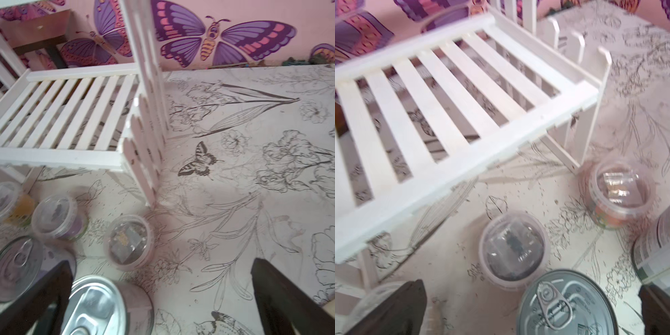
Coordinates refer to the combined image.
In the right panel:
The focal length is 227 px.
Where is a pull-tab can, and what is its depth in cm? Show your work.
Pixel: (566, 323)
Endpoints: (516, 321), (616, 321)
Size in pixels = 616 − 516 = 100 px
Actual size ≈ 7.3 cm
Depth = focal length × actual size / size in pixels = 227 × 7.3 / 100 = 16.6 cm
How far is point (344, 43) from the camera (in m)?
0.426
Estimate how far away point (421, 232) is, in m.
0.290
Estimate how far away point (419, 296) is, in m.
0.092
